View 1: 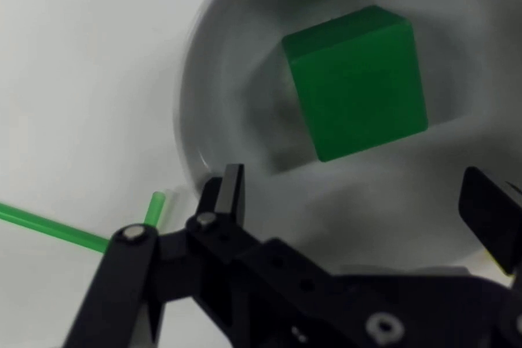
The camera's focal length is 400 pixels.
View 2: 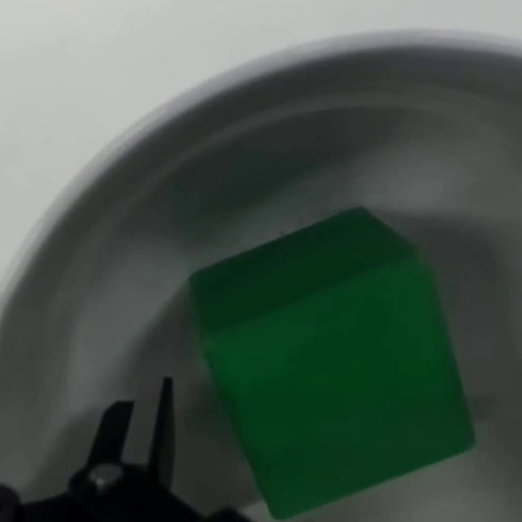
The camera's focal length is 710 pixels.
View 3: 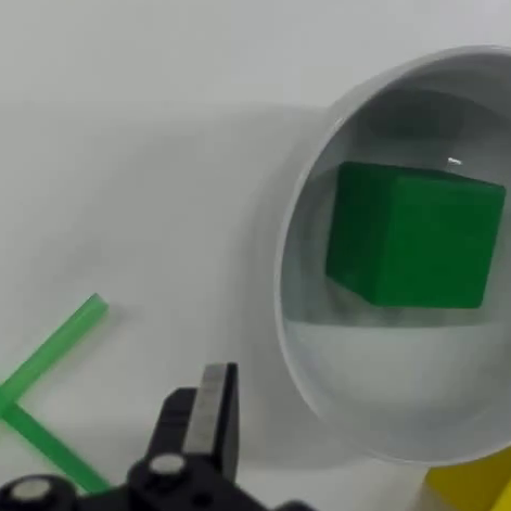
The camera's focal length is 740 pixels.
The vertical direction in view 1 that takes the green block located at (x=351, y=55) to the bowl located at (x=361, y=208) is down.
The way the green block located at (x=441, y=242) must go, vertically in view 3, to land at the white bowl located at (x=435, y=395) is down.
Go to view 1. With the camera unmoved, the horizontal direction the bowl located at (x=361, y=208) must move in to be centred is left.
